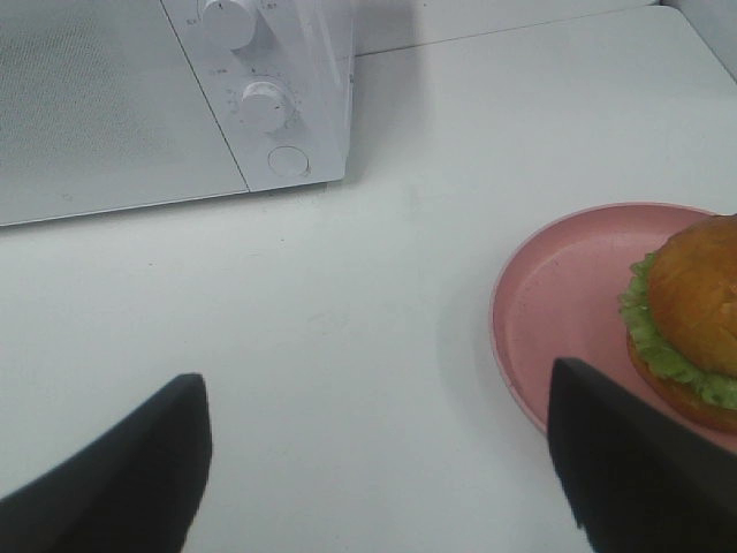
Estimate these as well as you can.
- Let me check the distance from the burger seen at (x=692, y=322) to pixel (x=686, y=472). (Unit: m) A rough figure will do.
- 0.26 m
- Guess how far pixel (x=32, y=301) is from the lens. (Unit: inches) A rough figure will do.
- 20 in
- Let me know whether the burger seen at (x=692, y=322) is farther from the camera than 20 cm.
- Yes
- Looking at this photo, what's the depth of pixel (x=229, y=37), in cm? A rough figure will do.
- 40 cm
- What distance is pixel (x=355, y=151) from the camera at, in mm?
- 569 mm
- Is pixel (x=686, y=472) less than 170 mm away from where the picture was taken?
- Yes
